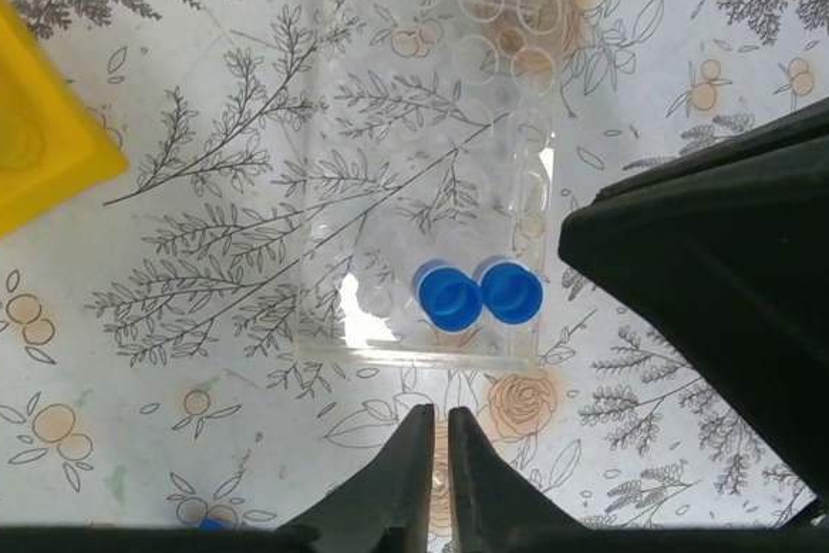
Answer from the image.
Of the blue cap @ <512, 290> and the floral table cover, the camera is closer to the blue cap.
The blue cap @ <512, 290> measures 0.5in across.
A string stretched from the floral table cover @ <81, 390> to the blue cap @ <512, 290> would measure 5.7in.
